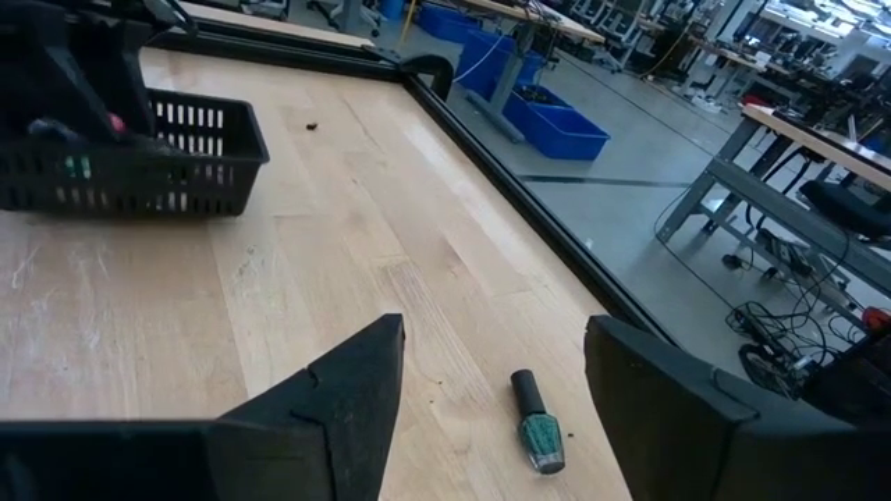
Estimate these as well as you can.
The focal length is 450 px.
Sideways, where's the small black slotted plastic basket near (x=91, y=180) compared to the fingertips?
8.5 in to the left
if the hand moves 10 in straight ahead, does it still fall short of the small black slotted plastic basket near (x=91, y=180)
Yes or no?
No
